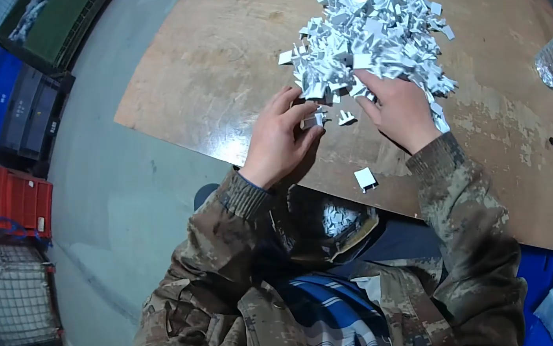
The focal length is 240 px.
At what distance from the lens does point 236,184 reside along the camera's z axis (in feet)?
1.12

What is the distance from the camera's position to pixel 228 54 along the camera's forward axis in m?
0.45

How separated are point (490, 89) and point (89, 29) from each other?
3.38 m

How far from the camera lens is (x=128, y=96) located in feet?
1.67

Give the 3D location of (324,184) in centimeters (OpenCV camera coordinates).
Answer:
(7.2, 1.7, 36.5)

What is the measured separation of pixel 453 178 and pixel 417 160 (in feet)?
0.19

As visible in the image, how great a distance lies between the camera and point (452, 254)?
271 mm

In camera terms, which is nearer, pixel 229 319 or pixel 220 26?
pixel 229 319

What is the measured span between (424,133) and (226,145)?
0.32 meters

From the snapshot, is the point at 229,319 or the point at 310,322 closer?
the point at 229,319

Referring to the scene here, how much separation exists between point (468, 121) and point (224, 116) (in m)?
0.45

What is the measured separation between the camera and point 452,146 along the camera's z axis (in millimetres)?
263

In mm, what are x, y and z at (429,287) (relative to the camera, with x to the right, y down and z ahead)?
(321, 257, 405)

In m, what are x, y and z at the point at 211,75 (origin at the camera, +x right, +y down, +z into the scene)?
(-0.137, -0.196, 0.452)

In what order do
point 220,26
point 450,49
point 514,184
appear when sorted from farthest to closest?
point 220,26
point 450,49
point 514,184

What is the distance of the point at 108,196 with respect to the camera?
52.61 inches

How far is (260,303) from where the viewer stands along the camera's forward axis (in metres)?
0.30

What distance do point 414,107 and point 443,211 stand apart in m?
0.15

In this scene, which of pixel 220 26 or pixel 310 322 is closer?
pixel 310 322

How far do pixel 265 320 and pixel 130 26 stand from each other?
2429mm

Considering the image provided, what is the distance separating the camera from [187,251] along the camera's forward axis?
0.34m

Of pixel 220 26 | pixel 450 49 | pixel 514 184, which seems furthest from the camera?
pixel 220 26

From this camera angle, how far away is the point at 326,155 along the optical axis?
14.65 inches
